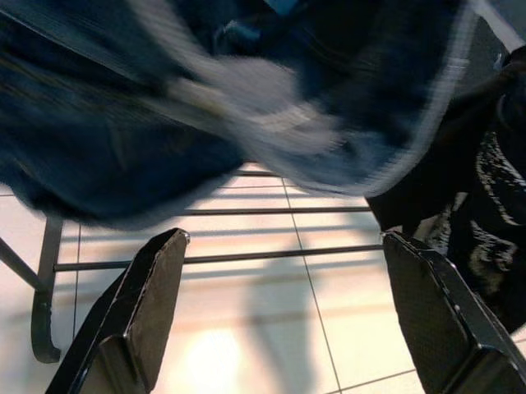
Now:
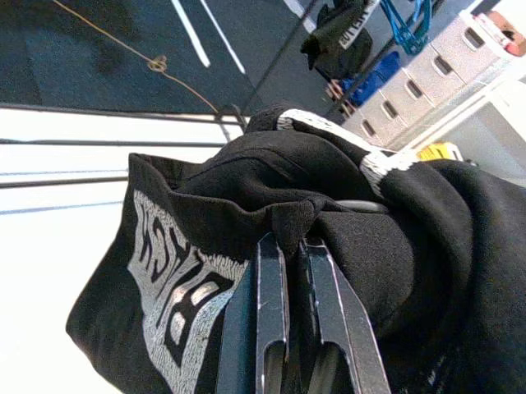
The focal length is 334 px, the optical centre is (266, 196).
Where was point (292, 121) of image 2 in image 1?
moved
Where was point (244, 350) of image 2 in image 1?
on the gripper
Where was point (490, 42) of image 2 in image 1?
out of view
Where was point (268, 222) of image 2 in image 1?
on the gripper
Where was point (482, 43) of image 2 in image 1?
out of view
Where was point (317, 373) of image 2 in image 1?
on the gripper
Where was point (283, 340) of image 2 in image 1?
on the gripper
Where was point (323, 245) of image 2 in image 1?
on the gripper
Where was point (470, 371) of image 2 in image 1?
on the gripper
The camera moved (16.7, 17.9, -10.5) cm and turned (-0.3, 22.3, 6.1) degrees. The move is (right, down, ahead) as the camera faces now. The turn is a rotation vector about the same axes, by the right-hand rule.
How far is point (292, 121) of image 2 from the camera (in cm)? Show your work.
Match in image 1: it moved, so can't triangulate
Depth by eye ≈ 13.4 cm
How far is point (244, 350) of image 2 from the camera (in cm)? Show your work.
Match in image 1: it moves with the camera, so can't triangulate
Depth by eye ≈ 6.3 cm
